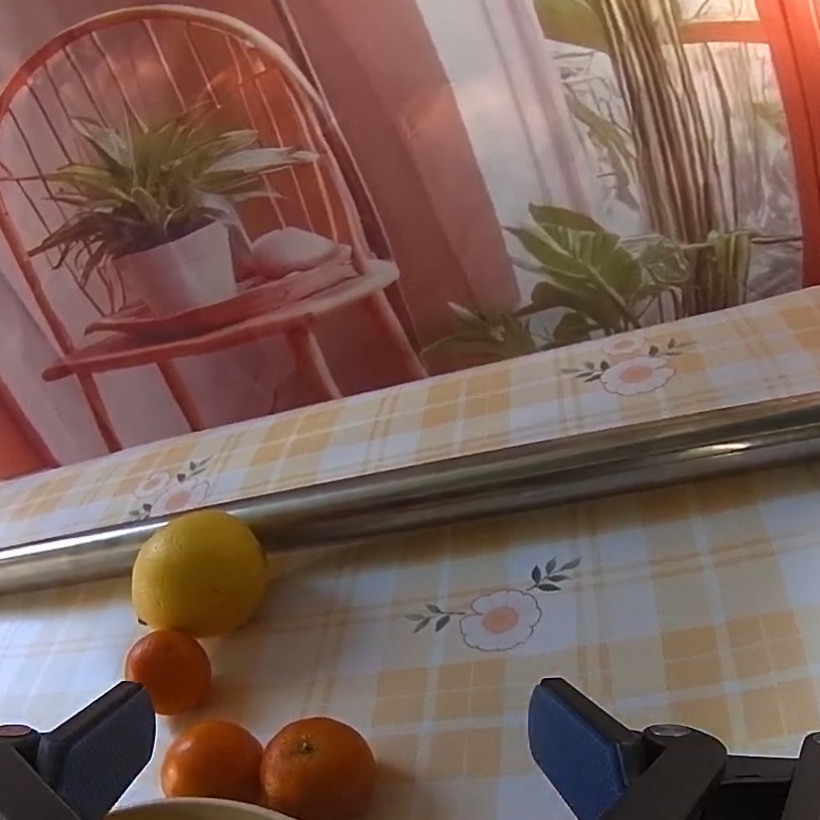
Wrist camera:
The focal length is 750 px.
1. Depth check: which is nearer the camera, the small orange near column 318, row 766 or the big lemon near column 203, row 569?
That's the small orange.
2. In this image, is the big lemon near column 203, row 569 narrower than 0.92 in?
No
